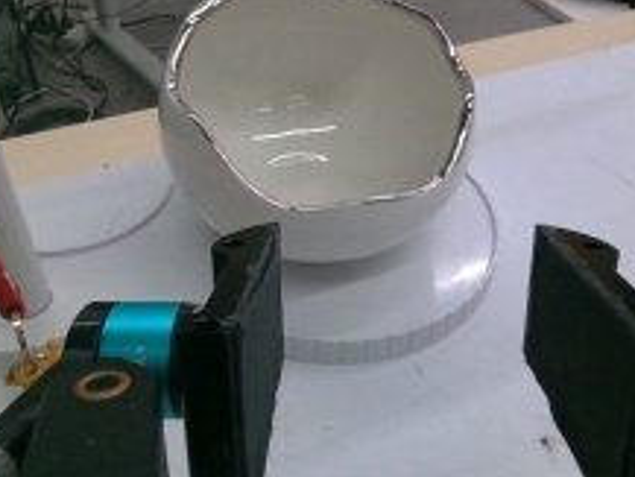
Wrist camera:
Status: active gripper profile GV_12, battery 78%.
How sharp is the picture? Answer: The picture is somewhat soft and grainy, with little fine detail.
Less than 660 mm from the camera: is that where the bowl seen at x=320, y=115 is? Answer: yes
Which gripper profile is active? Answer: The active gripper profile is GV_12.
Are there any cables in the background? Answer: Yes, at the upper left.
Do you think the point at x=200, y=258 or the point at x=138, y=27 is closer to the camera? Answer: the point at x=200, y=258
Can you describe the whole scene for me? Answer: A shiny white bowl with a wavy, silver-edged rim sits on a round white base on a light tabletop. Two black gripper fingers reach in from the bottom of the view, with a bright blue part beside the left one. Tangled cables can be seen in the background at the upper left.
